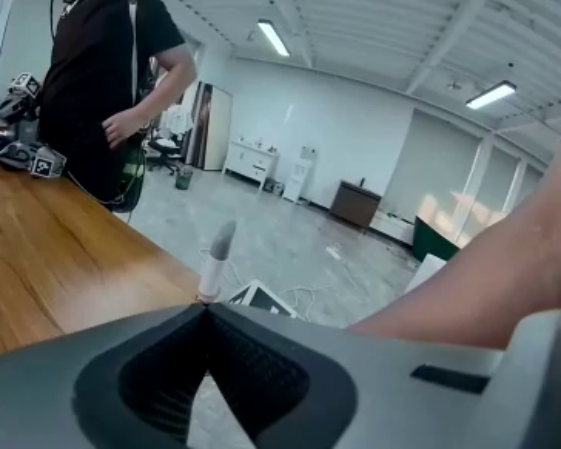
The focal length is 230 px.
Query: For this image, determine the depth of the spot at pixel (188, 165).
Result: 14.9 feet
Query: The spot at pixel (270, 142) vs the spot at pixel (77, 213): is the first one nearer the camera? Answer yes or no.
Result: no
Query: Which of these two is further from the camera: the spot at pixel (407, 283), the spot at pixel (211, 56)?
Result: the spot at pixel (211, 56)
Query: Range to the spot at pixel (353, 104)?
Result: 14.2 feet
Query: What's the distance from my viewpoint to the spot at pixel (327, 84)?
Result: 14.2 feet
